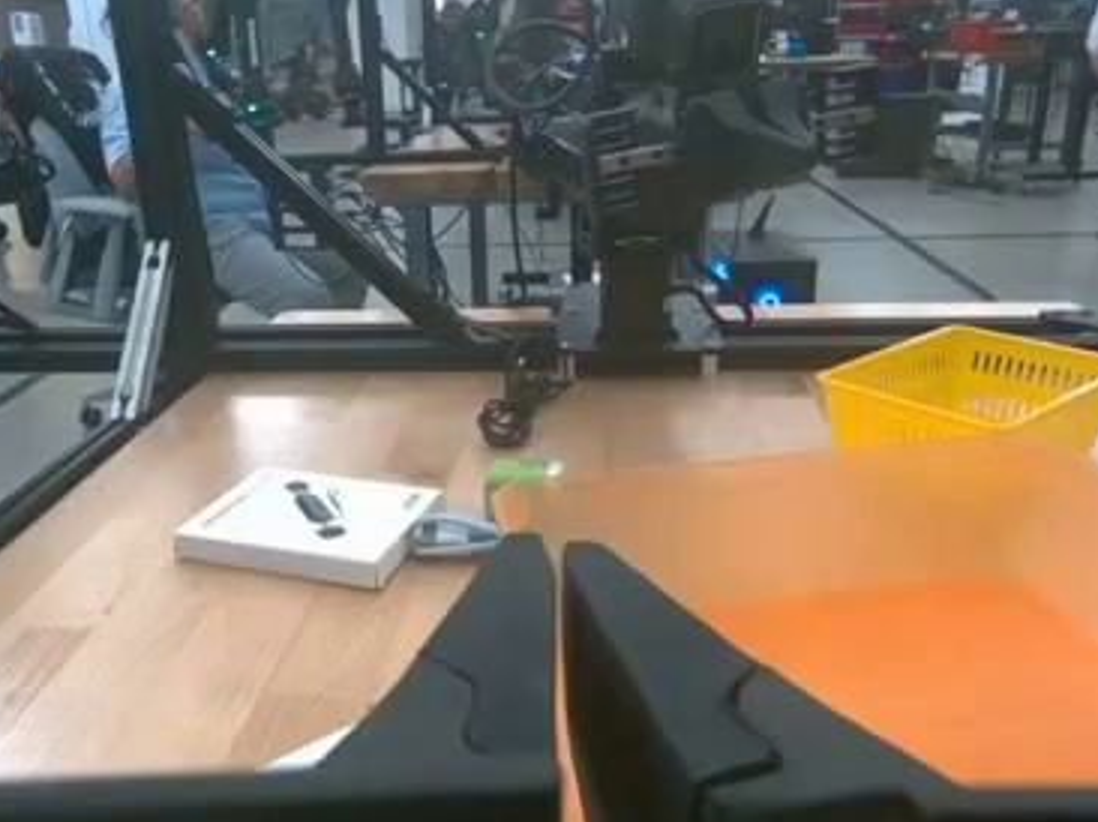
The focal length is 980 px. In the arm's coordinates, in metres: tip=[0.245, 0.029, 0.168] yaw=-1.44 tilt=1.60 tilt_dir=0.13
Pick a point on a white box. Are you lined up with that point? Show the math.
White box: at (310, 526)
Spot straight below the gripper: below the picture
Offset right in the picture ≈ -0.110 m
Offset up in the picture ≈ 0.352 m
Picture right, in the arm's axes = (cos(yaw), sin(yaw)) = (cos(-1.44), sin(-1.44)) = (0.130, -0.991)
Picture up, in the arm's axes = (-sin(yaw), cos(yaw)) = (0.991, 0.130)
Move = offset right * picture right + offset up * picture up = -0.110 * (0.130, -0.991) + 0.352 * (0.991, 0.130) = (0.335, 0.155) m
Goal = tip + move = (0.245, 0.029) + (0.335, 0.155) = (0.580, 0.184) m
Length of the move = sqrt(0.335^2 + 0.155^2) = 0.369 m
Lined up (within 0.02 m)? 0.369 >= 0.02, so no
